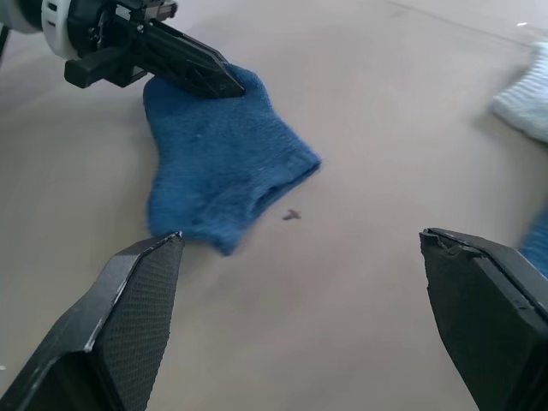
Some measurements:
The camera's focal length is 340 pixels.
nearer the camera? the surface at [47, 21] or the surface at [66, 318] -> The surface at [66, 318], it seems.
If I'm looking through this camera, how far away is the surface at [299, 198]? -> Approximately 18.1 centimeters.
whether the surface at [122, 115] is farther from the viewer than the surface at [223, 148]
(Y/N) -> Y.
